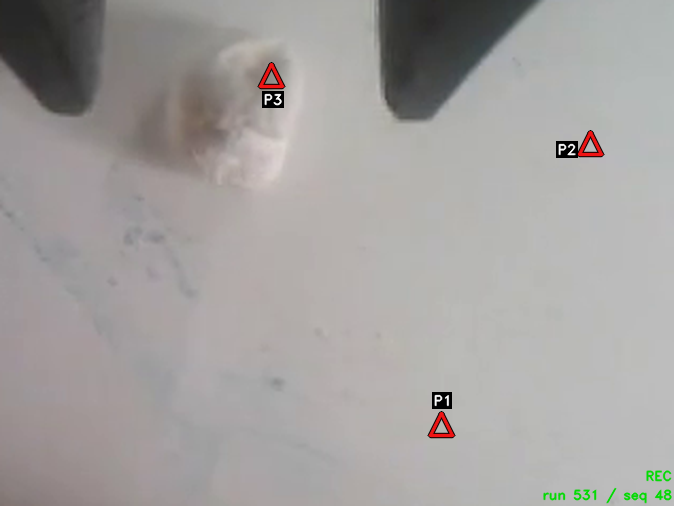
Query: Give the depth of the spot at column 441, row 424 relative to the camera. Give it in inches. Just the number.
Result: 6.0
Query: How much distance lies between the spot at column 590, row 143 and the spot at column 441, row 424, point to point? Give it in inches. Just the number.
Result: 1.9
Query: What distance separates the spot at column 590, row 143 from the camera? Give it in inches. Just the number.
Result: 6.5
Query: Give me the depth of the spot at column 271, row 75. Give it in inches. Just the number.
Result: 6.2
